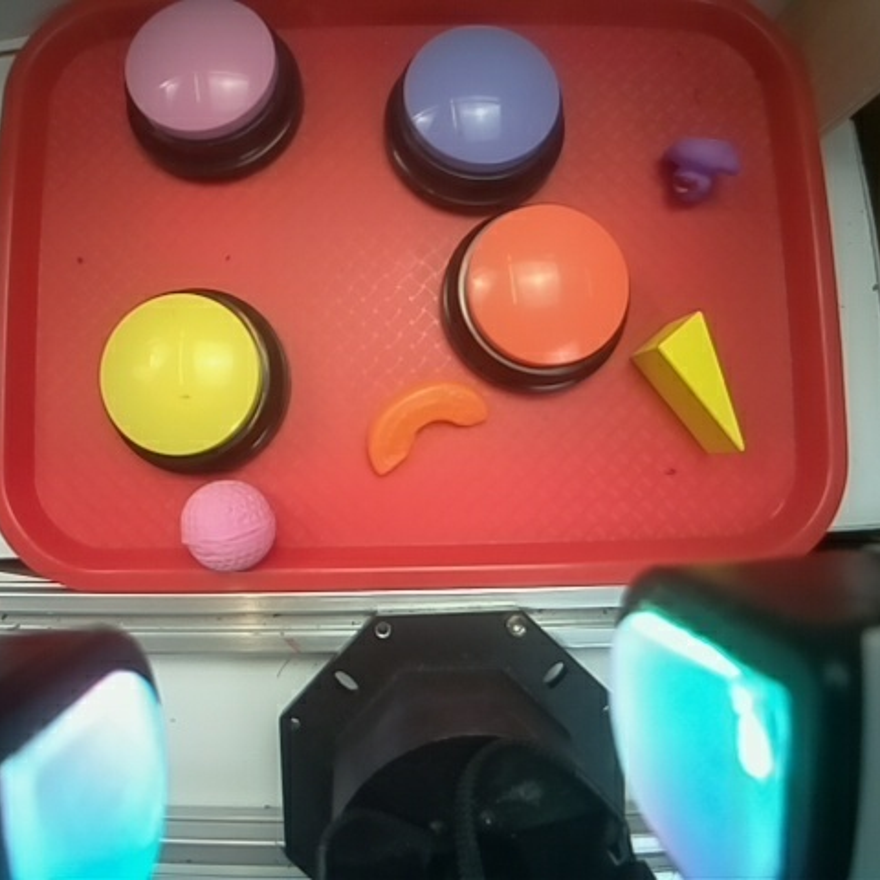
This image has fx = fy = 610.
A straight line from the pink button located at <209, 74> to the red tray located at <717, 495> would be 12.3 inches long.
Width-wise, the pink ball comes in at 1.6 inches.
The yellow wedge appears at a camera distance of 10.5 inches.
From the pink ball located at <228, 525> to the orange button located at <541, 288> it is 6.7 inches.
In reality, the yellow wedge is 1.1 inches wide.
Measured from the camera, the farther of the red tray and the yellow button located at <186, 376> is the red tray.
